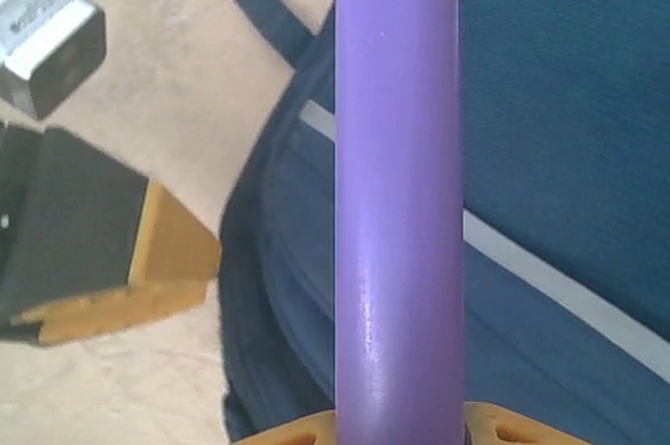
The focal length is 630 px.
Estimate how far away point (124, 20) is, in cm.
50.1
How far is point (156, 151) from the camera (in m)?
0.429
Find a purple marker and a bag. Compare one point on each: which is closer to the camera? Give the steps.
Purple marker: at (398, 151), depth ≈ 6.9 cm
Bag: at (662, 119), depth ≈ 20.0 cm
Compare the depths: 6.9 < 20.0
Closer: purple marker
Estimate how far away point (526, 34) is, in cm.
23.3
